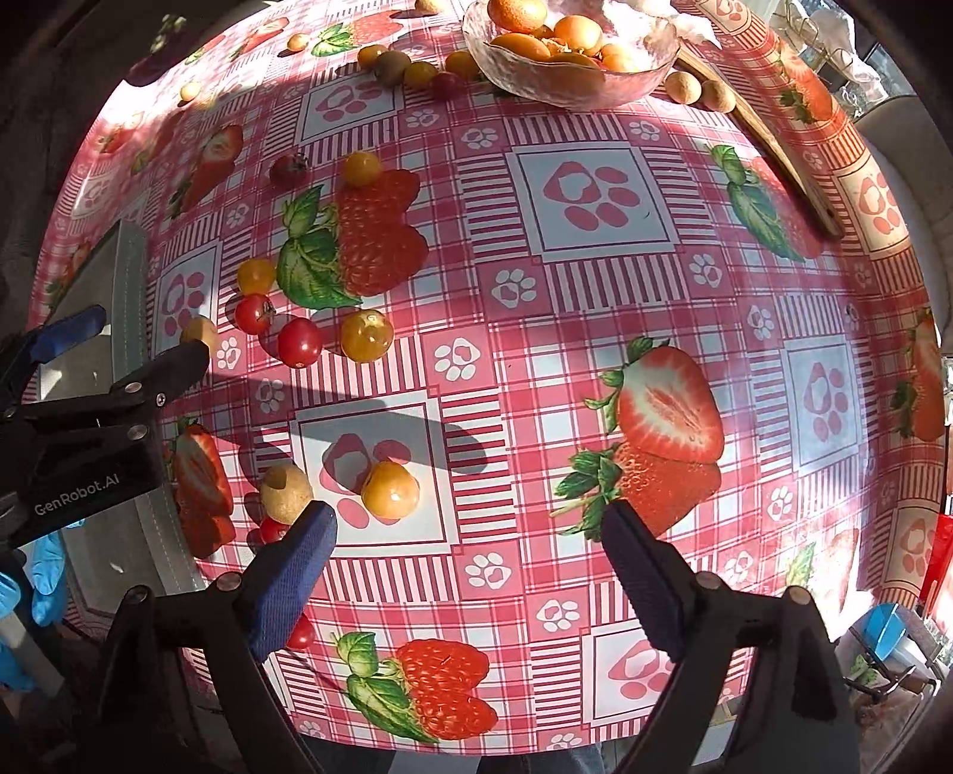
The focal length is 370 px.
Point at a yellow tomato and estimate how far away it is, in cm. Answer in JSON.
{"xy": [365, 331], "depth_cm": 14.5}
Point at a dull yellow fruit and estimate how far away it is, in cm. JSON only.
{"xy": [286, 490], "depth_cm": 14.5}
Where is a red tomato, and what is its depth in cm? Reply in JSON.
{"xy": [299, 340], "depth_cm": 15.1}
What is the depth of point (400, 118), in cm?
17.0
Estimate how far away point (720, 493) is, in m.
0.142
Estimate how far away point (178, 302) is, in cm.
18.4
